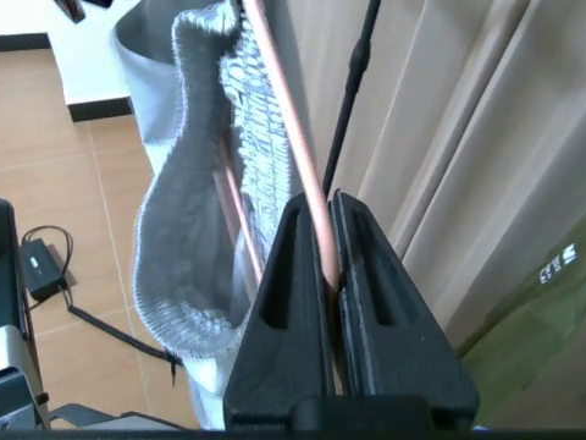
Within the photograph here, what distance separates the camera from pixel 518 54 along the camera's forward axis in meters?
0.61

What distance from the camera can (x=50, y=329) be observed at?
43.96 inches

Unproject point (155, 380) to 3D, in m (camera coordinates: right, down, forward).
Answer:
(-0.362, 0.423, 1.040)

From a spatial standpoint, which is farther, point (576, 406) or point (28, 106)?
point (28, 106)

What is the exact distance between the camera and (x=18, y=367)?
381mm

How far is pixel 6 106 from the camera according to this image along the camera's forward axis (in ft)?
5.95

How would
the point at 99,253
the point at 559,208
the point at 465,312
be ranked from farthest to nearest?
the point at 99,253, the point at 465,312, the point at 559,208

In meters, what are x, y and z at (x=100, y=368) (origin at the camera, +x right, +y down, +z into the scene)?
(-0.513, 0.396, 1.052)

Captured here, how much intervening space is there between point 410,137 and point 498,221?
0.908 feet

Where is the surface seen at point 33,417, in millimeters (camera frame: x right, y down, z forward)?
(-254, 193, 384)

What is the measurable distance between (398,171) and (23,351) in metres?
0.87

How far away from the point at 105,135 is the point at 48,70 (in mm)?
689

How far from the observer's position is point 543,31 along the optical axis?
1.875 feet

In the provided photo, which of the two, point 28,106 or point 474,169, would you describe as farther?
point 28,106

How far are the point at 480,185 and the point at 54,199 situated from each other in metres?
1.42

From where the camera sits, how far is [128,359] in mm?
1071

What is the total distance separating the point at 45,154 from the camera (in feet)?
5.29

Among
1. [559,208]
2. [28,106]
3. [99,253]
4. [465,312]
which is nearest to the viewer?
[559,208]

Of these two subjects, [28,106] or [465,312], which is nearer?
[465,312]

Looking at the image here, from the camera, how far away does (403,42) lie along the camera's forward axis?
85.3cm

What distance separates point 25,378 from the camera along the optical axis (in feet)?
1.25

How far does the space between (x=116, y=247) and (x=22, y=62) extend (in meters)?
1.44

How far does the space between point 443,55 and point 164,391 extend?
3.360ft
